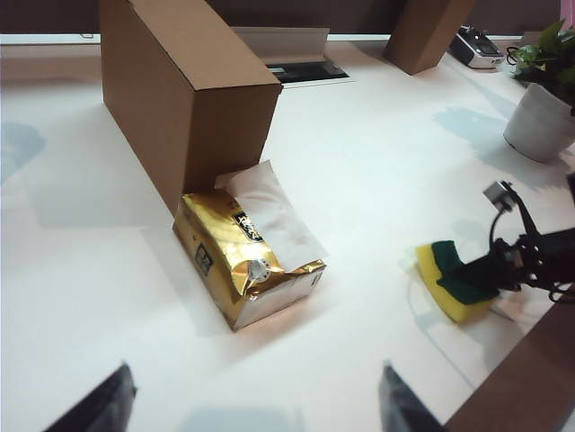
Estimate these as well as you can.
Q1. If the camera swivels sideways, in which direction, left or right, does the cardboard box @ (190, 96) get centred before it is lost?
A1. left

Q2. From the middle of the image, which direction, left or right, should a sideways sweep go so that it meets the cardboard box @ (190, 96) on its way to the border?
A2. left

